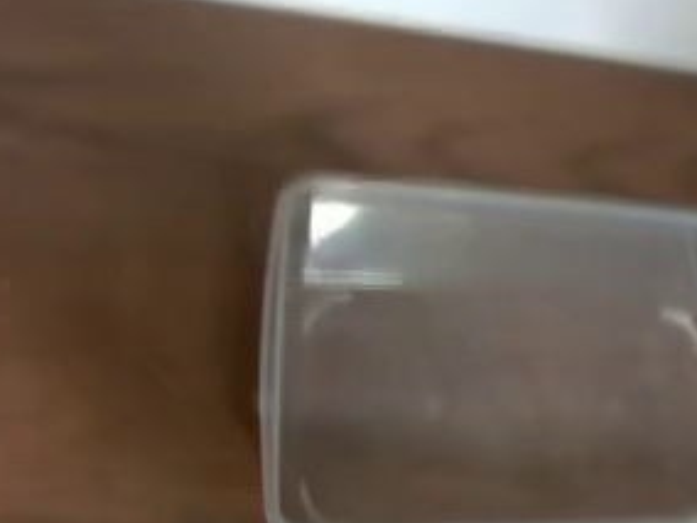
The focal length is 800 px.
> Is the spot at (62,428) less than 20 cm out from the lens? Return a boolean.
False
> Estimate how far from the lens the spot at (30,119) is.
Roughly 54.3 cm.
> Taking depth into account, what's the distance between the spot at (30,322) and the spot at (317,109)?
Roughly 22.5 cm.
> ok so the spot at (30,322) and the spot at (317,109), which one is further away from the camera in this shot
The spot at (317,109).
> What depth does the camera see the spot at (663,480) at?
Roughly 48.4 cm.
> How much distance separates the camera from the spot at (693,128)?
Roughly 61.6 cm.
